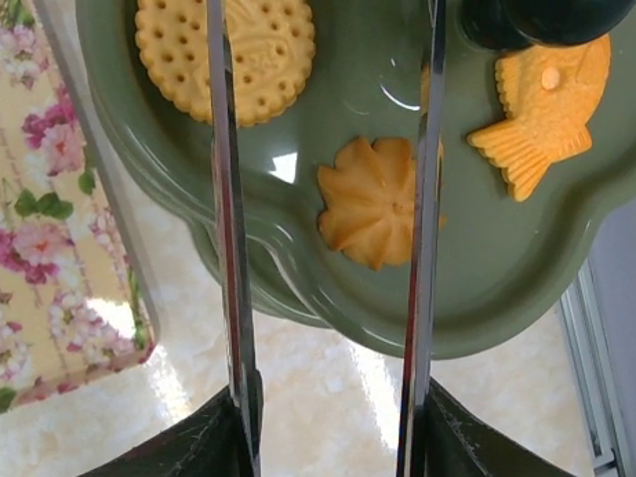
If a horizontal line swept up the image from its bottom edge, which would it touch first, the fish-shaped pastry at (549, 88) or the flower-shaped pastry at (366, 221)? The flower-shaped pastry.
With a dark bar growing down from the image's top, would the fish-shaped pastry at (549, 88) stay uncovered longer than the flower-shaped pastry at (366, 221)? No.
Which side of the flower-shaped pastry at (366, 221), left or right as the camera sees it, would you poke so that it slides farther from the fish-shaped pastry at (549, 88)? Right.
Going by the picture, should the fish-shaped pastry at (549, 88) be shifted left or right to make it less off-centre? Left.
